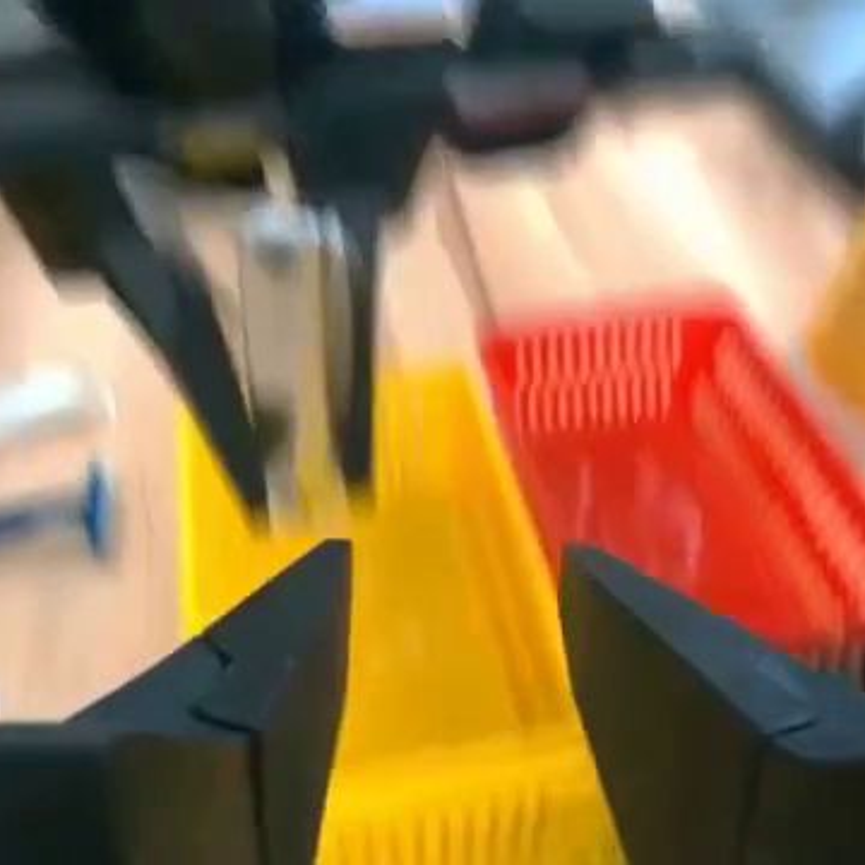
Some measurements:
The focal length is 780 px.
(1) In the wrist-mounted camera's frame, is an up or a down shift needed to point at the yellow basket at 464,784?
Solution: down
(2) Forward distance along the approach axis, fingertips to the yellow basket at 464,784? Measure in cm.
Solution: 6.5 cm
(3) Could you tell me how far to the left or right the red basket at 683,472 is from the fingers? Measure in cm.
Solution: 11.3 cm right
(4) Compute the distance along the gripper's forward axis from the finger tips to the red basket at 683,472. Measure in cm.
Solution: 21.7 cm
